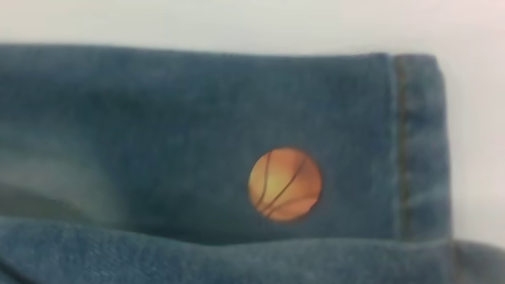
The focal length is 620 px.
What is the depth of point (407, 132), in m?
0.247
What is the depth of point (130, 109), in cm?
28.1
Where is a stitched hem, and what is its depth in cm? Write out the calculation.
Location: (416, 143)
Opposite edges: (418, 55), (428, 238)
Size in pixels = sqrt((428 - 418)**2 + (238 - 55)**2) = 183 px
Real size ~ 7.4 cm
Distance from the camera = focal length * real size / size in pixels = 620 * 7.4 / 183 = 25.1 cm
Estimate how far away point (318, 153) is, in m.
0.254
